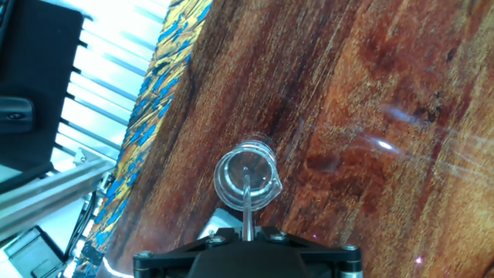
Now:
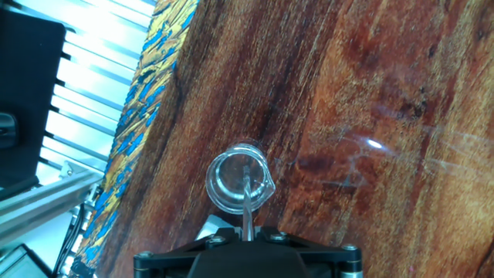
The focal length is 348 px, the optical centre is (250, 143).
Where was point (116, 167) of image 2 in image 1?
[128, 156]
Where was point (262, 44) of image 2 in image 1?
[277, 40]
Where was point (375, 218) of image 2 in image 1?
[381, 221]
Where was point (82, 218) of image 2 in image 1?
[94, 204]
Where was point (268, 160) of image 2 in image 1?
[277, 157]
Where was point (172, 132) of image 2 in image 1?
[184, 125]
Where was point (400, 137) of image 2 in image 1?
[412, 142]
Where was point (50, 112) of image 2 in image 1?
[66, 99]
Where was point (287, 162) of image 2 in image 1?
[296, 161]
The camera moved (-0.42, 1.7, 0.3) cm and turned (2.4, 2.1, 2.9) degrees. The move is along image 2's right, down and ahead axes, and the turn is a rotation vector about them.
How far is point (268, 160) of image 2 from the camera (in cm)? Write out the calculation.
Same point in image 1: (277, 157)
Lens distortion: small
Without the rotation = (277, 157) rotated by (-2.4, -2.1, -2.9) degrees = (265, 171)
Disparity in y = 171 - 160 = 11 px
Pixels from centre = 171 - 143 = 28 px
Depth = (focal length · move down - pixels from centre · move ahead) / disparity = (348 · 1.7 - 28 · 0.3) / 11 = (591.6 - 8.4) / 11 = 583.2 / 11 = 53.0 cm
